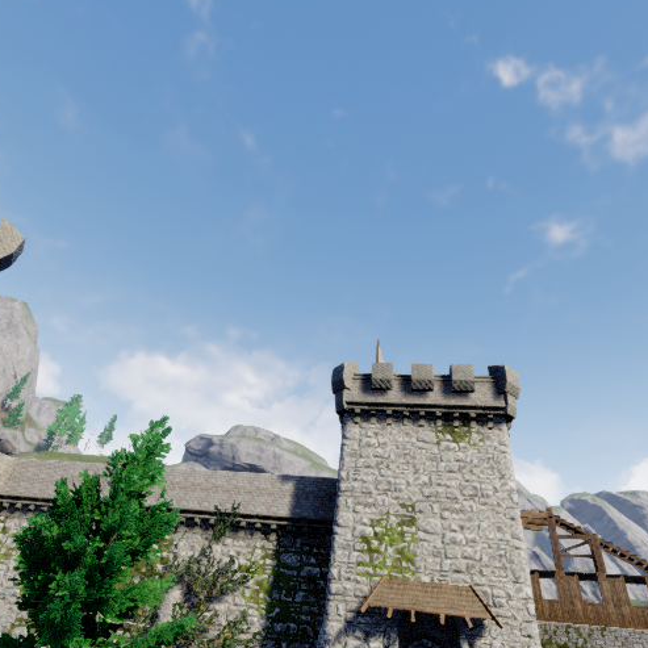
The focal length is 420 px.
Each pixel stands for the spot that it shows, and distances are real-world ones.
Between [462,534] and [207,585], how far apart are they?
14735 millimetres

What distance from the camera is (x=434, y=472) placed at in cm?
2370

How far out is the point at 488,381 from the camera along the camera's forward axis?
2605cm

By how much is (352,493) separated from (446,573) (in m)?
6.06

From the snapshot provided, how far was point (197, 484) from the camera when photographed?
92.0 feet

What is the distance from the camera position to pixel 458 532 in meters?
21.6

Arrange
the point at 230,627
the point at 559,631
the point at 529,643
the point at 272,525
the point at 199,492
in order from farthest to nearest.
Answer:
1. the point at 199,492
2. the point at 272,525
3. the point at 230,627
4. the point at 559,631
5. the point at 529,643

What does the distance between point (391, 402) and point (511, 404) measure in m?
7.26

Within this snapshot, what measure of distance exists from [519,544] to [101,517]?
67.2 ft

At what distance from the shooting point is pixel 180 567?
25536 millimetres

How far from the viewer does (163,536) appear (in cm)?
856

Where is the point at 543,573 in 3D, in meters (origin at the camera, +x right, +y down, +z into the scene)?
(12.71, 14.47, 23.72)

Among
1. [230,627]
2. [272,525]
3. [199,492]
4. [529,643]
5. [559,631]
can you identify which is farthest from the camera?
[199,492]

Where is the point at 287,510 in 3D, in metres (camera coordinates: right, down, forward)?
(-2.19, 11.66, 26.10)

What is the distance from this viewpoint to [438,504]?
74.3 ft

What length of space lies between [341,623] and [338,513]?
16.3ft

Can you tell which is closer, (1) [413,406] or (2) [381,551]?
(2) [381,551]

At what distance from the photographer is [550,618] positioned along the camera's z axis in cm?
2093

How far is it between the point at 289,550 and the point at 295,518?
1733 mm

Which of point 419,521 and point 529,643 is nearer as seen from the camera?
point 529,643

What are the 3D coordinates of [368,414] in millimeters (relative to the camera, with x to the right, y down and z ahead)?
(2920, 5857, 26537)

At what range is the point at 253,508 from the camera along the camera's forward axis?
2653 centimetres
